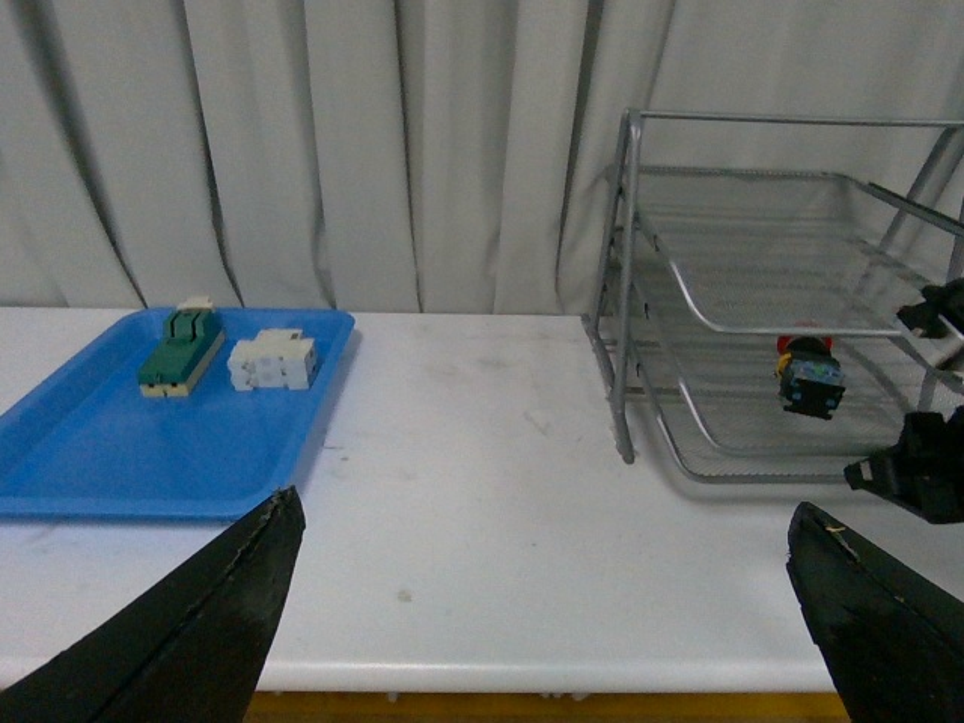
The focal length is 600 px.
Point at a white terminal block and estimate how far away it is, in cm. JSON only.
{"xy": [273, 363], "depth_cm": 60.2}
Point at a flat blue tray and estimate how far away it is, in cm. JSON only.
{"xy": [76, 454], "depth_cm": 52.3}
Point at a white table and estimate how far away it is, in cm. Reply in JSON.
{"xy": [454, 454], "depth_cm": 53.5}
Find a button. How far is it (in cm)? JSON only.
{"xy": [809, 378], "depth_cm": 43.8}
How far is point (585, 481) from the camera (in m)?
0.504
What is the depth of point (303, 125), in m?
0.631
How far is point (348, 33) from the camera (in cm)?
57.8
